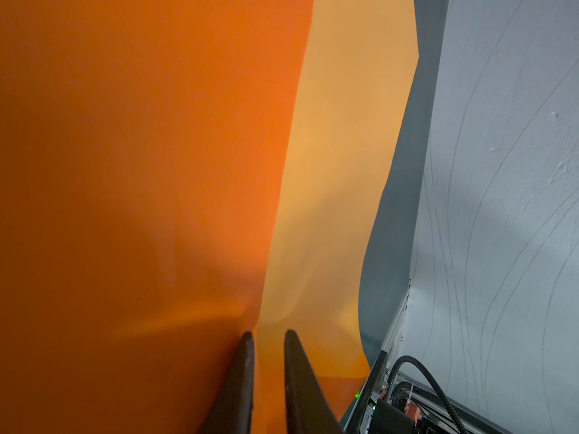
Prompt: How far apart, point to point, are the spot at pixel (548, 123) and the spot at pixel (310, 403)? Use inches.
Response: around 20.8 in

Prompt: From where this photo was taken, how far away is the spot at pixel (248, 329)? Use inches.
Response: around 4.3 in

Prompt: Checking: how far is the spot at pixel (248, 329) from the spot at pixel (525, 245)? Use inches.
Response: around 21.3 in

Prompt: I need the actual distance from the spot at pixel (542, 194) to the spot at pixel (517, 416), not the on-screen one. Use inches.
Response: around 17.2 in

